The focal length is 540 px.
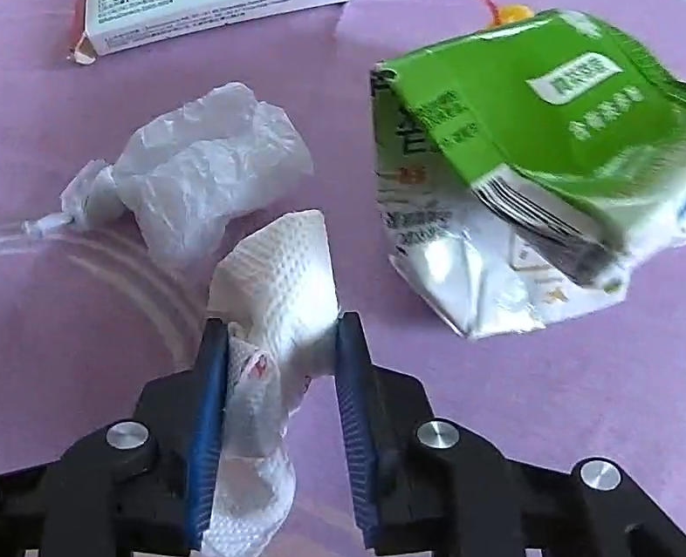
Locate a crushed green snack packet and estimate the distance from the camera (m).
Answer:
(552, 126), 0.095 m

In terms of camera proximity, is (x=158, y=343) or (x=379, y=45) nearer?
(x=158, y=343)

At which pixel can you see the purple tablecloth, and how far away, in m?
[675, 426], 0.132 m

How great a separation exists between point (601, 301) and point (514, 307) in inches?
1.19

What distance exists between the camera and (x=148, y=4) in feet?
0.531

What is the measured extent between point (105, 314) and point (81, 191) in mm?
37

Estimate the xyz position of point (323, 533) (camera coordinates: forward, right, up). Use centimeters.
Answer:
(12.3, -0.3, -6.4)

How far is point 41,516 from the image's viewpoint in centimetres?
6.6

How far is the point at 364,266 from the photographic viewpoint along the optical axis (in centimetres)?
14.9

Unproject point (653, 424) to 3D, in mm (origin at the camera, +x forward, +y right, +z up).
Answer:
(133, 90, -45)

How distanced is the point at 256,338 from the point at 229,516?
0.043 meters

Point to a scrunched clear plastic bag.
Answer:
[210,173]

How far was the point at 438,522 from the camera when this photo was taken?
71 mm

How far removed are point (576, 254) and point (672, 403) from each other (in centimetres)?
8.5

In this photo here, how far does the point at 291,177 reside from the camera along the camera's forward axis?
0.133 metres

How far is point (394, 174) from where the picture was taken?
0.116m

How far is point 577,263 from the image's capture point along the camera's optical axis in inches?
3.54

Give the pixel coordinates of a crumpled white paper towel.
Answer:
(277, 302)

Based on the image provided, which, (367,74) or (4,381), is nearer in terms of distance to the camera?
(4,381)

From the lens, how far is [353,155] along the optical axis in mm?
162

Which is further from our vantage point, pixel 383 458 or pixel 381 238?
pixel 381 238
